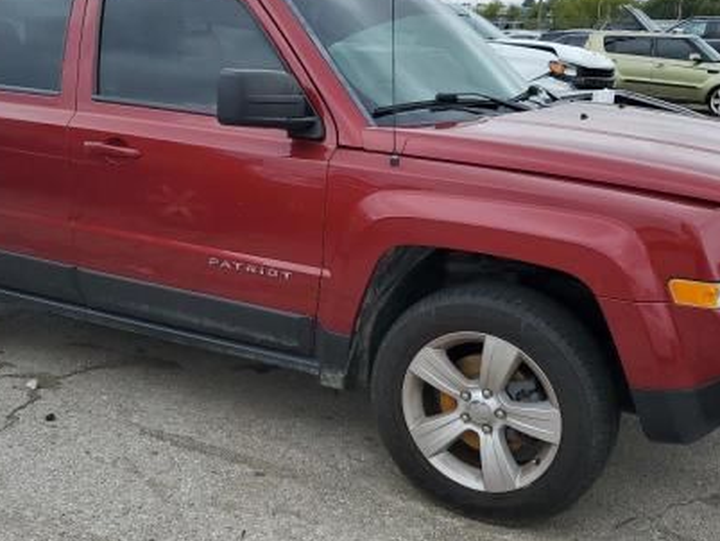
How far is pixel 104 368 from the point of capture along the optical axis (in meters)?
4.67

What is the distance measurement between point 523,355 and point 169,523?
132cm

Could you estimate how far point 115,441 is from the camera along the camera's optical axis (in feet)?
12.7

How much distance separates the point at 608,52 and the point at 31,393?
15.9 m

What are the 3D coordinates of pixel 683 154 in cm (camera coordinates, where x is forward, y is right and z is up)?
(317, 105, 37)

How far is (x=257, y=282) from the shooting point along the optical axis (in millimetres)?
3590

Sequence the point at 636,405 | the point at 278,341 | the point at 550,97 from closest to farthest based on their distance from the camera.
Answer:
1. the point at 636,405
2. the point at 278,341
3. the point at 550,97

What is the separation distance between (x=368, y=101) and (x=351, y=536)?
1513 mm

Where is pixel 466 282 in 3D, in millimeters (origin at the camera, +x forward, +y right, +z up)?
(3408, 373, -41)

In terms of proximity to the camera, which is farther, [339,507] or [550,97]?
[550,97]

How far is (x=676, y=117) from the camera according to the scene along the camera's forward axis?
409 cm

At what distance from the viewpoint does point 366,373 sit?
3.56 metres

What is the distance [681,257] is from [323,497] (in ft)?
4.98

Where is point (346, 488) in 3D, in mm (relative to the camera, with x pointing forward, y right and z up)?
(3577, -51, -804)

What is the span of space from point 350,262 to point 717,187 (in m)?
1.21

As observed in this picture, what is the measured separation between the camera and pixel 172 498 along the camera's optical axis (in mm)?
3442

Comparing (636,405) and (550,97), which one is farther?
(550,97)

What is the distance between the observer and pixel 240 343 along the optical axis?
374 cm

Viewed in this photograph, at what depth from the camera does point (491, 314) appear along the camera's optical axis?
3.14 meters

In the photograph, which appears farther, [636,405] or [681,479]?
[681,479]

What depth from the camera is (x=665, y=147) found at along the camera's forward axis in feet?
10.6

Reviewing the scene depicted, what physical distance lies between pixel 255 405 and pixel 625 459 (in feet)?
5.16

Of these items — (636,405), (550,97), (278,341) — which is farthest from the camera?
(550,97)
